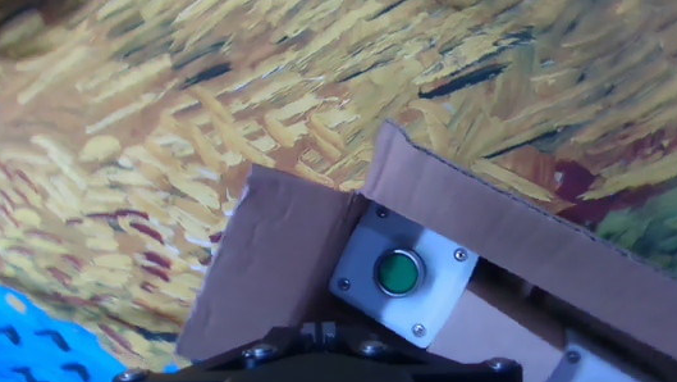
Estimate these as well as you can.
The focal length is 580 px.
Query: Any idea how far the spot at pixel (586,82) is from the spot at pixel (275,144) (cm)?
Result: 22.9 cm
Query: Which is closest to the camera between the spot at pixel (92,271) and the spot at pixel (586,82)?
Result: the spot at pixel (586,82)
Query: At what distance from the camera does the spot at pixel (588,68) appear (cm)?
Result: 40.2 cm
